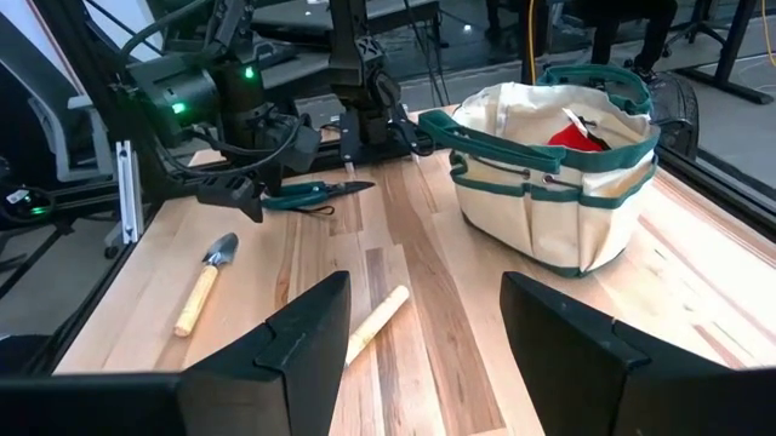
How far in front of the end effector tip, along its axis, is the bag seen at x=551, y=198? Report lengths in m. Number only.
0.228
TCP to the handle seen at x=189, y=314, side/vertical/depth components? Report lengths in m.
left 0.224 / down 0.180 / forward 0.247
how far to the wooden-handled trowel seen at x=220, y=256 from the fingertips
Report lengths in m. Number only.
0.438
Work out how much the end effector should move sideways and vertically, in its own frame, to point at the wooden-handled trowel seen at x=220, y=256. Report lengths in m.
left 0.227 / down 0.158
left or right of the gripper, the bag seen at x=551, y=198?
right
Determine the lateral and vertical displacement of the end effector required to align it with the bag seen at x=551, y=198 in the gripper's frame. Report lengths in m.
right 0.123 / down 0.048
